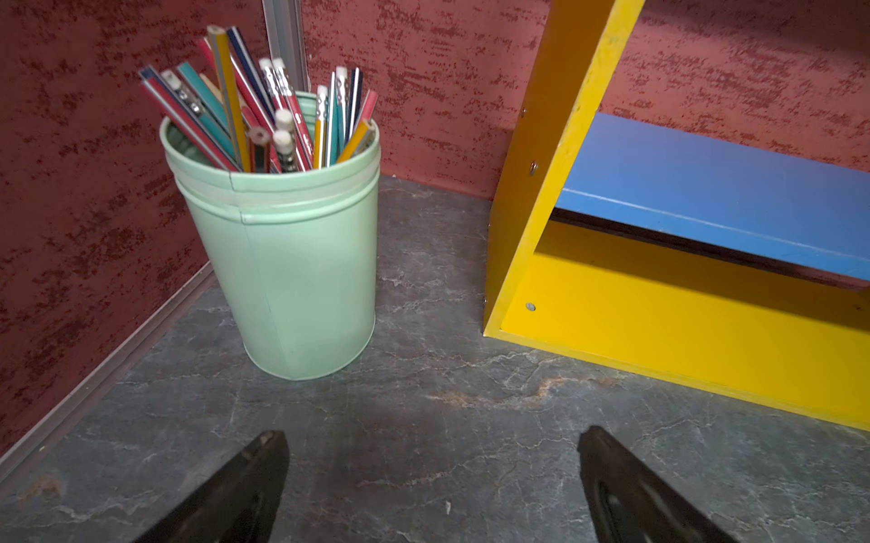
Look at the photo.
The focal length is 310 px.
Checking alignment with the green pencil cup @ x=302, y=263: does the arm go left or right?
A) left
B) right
A)
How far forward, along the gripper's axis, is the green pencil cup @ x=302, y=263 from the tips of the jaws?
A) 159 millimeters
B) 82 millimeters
B)
